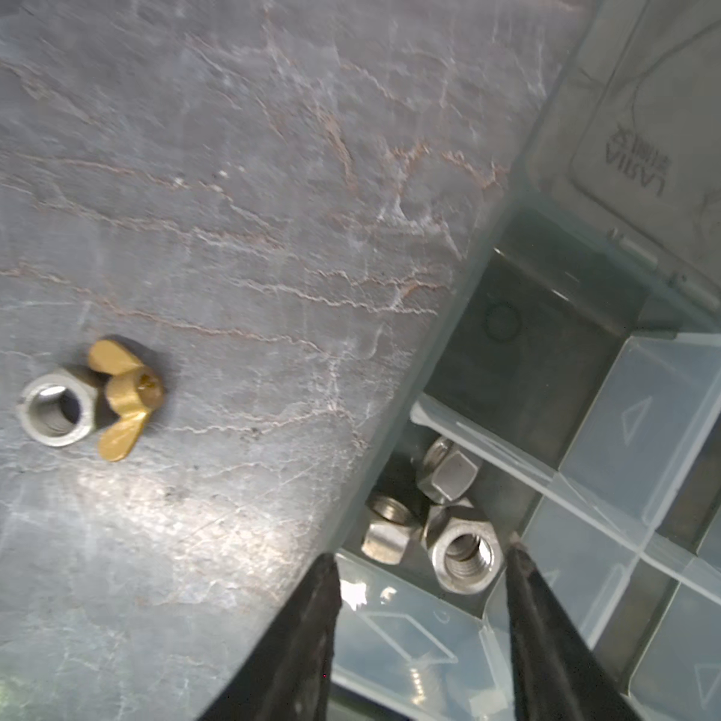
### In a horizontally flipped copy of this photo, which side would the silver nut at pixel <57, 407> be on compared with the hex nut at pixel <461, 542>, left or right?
right

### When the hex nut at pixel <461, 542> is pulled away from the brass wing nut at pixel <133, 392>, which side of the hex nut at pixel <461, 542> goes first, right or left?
right

